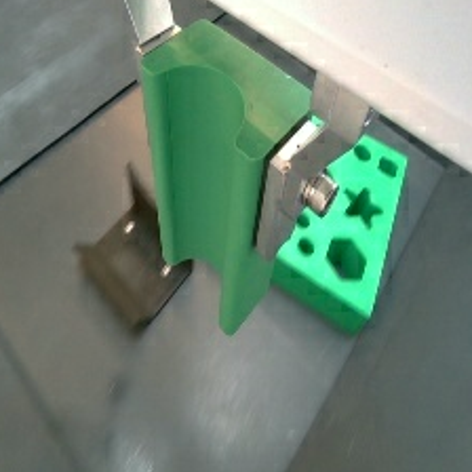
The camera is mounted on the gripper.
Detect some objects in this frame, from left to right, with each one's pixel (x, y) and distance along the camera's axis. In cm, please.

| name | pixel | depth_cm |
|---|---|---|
| dark metal bracket | [127, 264] | 45.2 |
| green shape sorter block | [215, 110] | 13.4 |
| green shape sorter block | [333, 264] | 47.0 |

